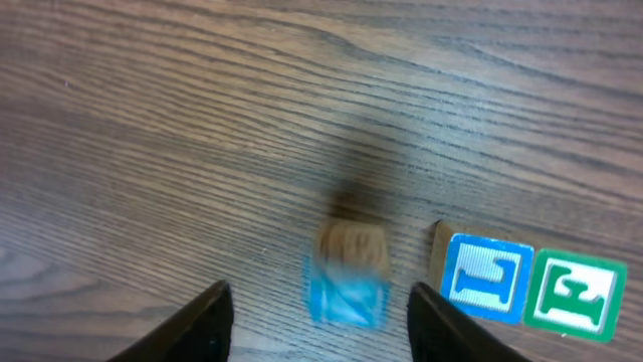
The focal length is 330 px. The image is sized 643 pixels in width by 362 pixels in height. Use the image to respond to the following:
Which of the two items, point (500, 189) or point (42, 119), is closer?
point (500, 189)

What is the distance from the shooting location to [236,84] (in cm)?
16.6

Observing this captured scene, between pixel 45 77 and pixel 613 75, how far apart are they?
28.7cm

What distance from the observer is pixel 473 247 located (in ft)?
0.397

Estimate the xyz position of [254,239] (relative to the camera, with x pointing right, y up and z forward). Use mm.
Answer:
(-33, -31, 168)

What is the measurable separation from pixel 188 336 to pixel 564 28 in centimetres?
18.0

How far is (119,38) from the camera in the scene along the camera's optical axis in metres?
0.177

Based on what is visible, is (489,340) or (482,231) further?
(482,231)

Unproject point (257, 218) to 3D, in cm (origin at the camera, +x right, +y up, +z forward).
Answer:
(-3.1, -2.0, 16.7)

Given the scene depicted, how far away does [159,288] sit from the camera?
0.179 m

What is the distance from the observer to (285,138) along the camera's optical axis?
16.3cm

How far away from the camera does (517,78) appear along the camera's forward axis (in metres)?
0.143

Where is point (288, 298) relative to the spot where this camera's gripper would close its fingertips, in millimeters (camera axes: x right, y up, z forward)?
(-15, -26, 72)

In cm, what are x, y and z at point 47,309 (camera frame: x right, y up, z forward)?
(-16.2, -7.8, 19.4)

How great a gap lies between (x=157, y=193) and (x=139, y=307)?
2.60 inches

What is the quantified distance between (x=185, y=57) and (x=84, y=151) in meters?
0.080

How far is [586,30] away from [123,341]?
0.279m

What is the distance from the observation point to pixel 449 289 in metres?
0.123

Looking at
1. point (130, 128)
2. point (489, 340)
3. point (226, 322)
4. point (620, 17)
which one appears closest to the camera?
point (489, 340)

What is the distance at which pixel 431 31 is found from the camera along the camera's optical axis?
0.487ft

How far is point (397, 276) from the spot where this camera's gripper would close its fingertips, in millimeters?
73

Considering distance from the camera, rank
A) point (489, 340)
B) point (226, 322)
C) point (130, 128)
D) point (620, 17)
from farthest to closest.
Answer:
1. point (130, 128)
2. point (620, 17)
3. point (226, 322)
4. point (489, 340)

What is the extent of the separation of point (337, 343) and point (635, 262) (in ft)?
0.449

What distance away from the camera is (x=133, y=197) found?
18.0cm

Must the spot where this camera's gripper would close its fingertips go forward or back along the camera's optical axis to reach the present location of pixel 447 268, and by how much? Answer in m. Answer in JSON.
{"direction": "forward", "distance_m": 0.028}

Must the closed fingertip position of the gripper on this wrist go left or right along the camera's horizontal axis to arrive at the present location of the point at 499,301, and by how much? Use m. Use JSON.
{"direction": "right", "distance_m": 0.068}
